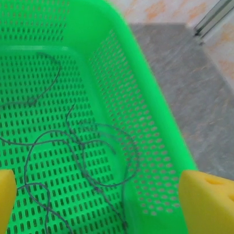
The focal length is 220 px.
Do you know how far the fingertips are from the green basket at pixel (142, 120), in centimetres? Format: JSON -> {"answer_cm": 19.2}
